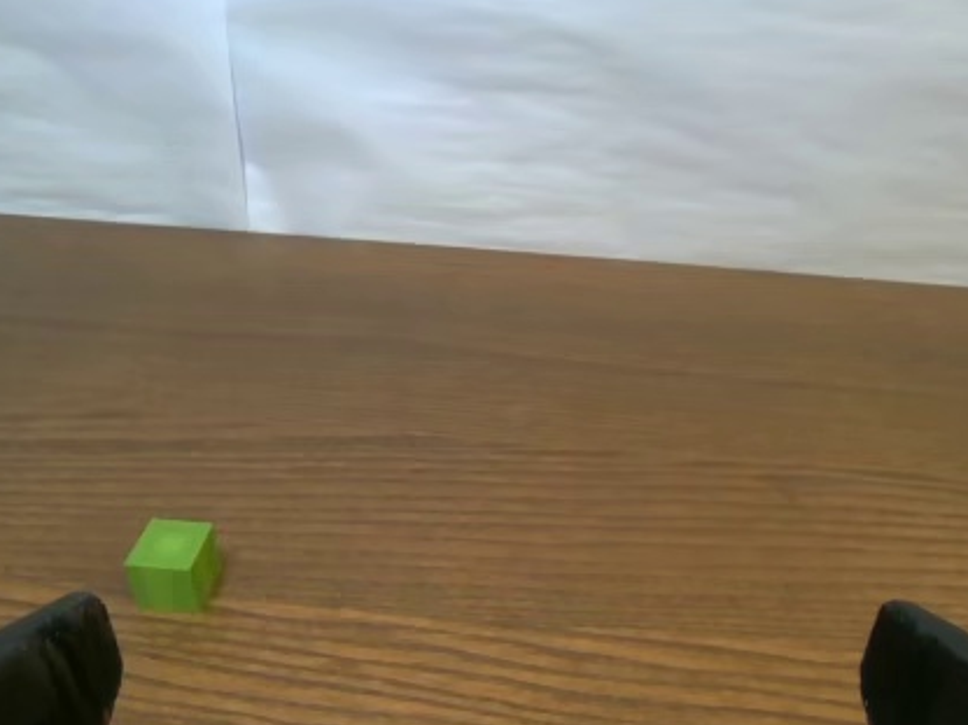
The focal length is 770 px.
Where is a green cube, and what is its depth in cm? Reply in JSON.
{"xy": [176, 553], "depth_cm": 30.6}
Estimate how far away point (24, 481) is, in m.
0.37
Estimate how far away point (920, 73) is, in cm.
53.7
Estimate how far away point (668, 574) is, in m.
0.34
